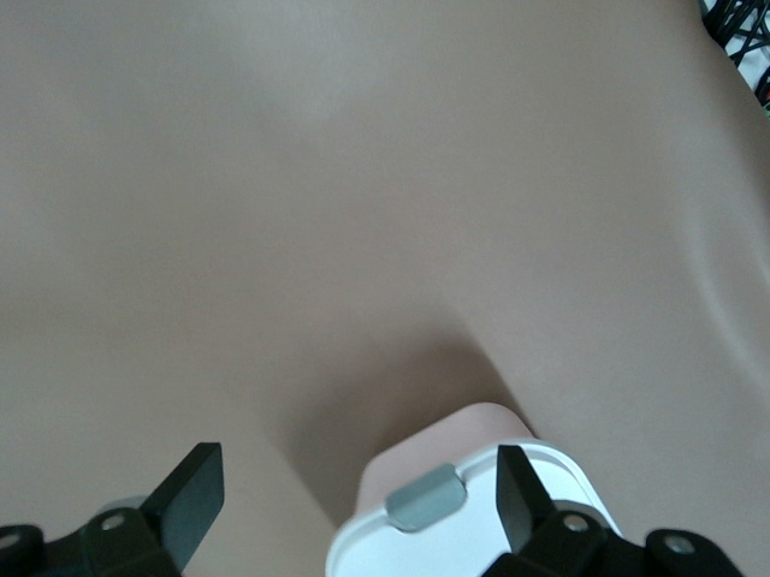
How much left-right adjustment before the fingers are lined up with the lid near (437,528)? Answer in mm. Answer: right: 49
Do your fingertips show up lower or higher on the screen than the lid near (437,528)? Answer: higher
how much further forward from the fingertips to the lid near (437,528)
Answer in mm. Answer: 202
